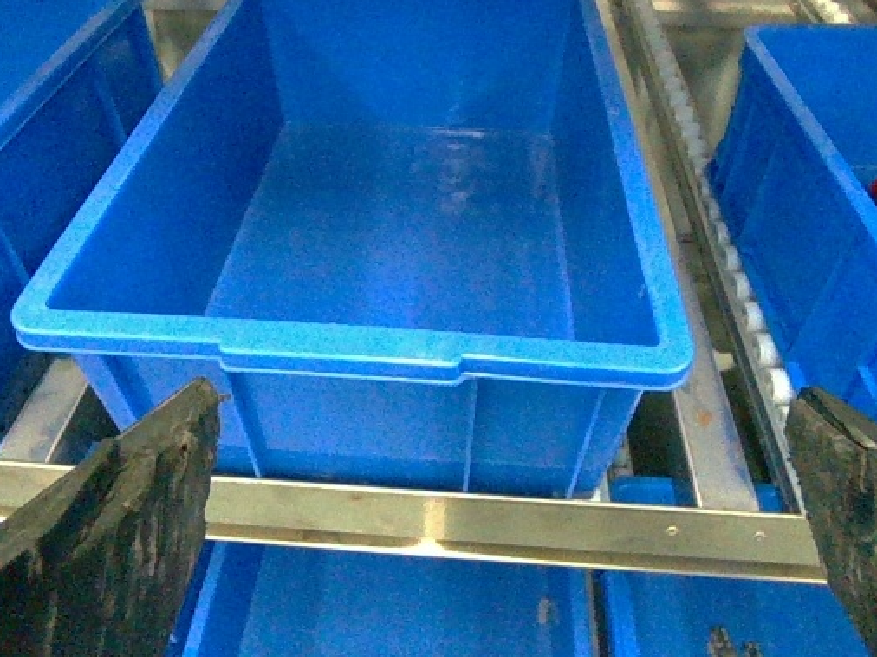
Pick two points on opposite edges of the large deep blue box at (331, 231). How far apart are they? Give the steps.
Physical size: about 35.6 cm
Edge pixels: (73, 221), (666, 244)
Apparent size = sqrt((666 - 73)^2 + (244 - 221)^2) = 593 px
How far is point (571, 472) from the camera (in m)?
0.434
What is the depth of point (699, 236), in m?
0.640
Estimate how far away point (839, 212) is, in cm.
47.9
